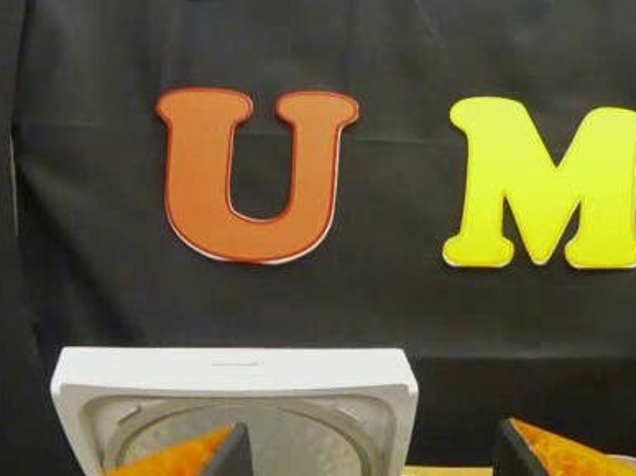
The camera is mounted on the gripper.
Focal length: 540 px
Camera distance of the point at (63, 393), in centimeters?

27.2 centimeters

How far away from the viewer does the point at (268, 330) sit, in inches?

32.2 inches

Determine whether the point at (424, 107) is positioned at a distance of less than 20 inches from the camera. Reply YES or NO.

NO

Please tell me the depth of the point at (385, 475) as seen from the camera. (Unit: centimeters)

36.3 centimeters

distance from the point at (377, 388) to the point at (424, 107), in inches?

23.2 inches

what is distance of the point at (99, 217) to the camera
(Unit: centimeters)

80.9 centimeters

